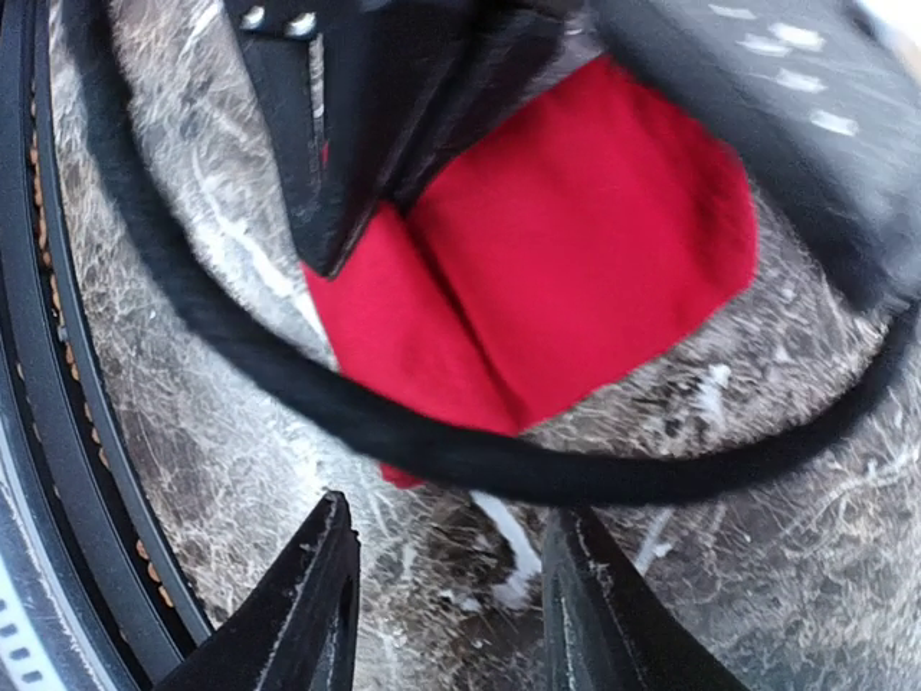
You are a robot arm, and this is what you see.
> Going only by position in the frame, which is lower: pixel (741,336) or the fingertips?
The fingertips are lower in the frame.
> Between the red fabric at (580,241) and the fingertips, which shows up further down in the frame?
In the frame, the fingertips appear further down.
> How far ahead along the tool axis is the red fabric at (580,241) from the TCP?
The red fabric at (580,241) is 7.7 centimetres ahead.
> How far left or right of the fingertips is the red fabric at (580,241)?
3.5 centimetres to the right, approximately.
